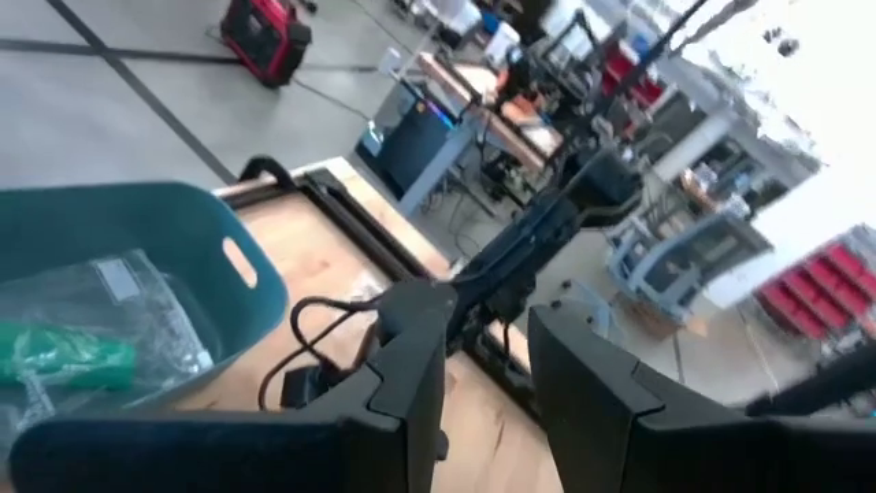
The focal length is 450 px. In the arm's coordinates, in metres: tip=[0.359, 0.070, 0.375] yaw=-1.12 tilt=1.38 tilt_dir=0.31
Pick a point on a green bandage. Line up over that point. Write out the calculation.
Green bandage: pixel (69, 359)
Going straight down, the gripper lands: below the picture
Offset right in the picture ≈ -0.137 m
Offset up in the picture ≈ 0.166 m
Picture right, in the arm's axes = (cos(yaw), sin(yaw)) = (cos(-1.12), sin(-1.12)) = (0.436, -0.900)
Picture up, in the arm's axes = (-sin(yaw), cos(yaw)) = (0.900, 0.436)
Move = offset right * picture right + offset up * picture up = -0.137 * (0.436, -0.900) + 0.166 * (0.900, 0.436) = (0.090, 0.196) m
Goal = tip + move = (0.359, 0.070) + (0.090, 0.196) = (0.449, 0.266) m
Length of the move = sqrt(0.090^2 + 0.196^2) = 0.216 m
Lined up before moving (within 0.02 m)? 0.216 >= 0.02, so no
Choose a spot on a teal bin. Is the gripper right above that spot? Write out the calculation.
Teal bin: pixel (205, 225)
Going straight down, the gripper lands: below the picture
Offset right in the picture ≈ -0.115 m
Offset up in the picture ≈ 0.319 m
Picture right, in the arm's axes = (cos(yaw), sin(yaw)) = (cos(-1.12), sin(-1.12)) = (0.436, -0.900)
Picture up, in the arm's axes = (-sin(yaw), cos(yaw)) = (0.900, 0.436)
Move = offset right * picture right + offset up * picture up = -0.115 * (0.436, -0.900) + 0.319 * (0.900, 0.436) = (0.237, 0.243) m
Goal = tip + move = (0.359, 0.070) + (0.237, 0.243) = (0.596, 0.313) m
Length of the move = sqrt(0.237^2 + 0.243^2) = 0.339 m
Lined up (within 0.02 m)? 0.339 >= 0.02, so no
